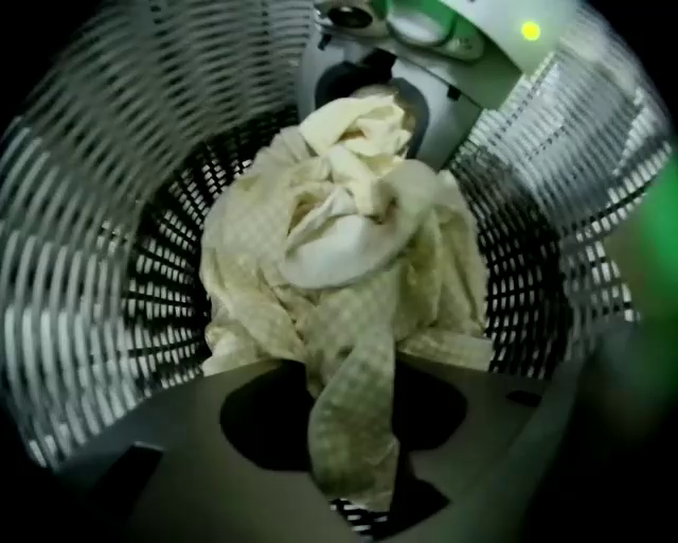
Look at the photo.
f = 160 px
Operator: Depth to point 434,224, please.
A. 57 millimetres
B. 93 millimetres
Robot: B
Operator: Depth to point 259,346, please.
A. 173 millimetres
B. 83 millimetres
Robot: B
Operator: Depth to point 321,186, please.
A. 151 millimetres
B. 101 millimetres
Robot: B
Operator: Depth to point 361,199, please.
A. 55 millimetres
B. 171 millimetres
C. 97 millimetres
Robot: C
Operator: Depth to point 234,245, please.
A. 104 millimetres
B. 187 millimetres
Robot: A
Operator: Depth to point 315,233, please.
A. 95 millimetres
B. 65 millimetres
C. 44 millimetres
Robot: A
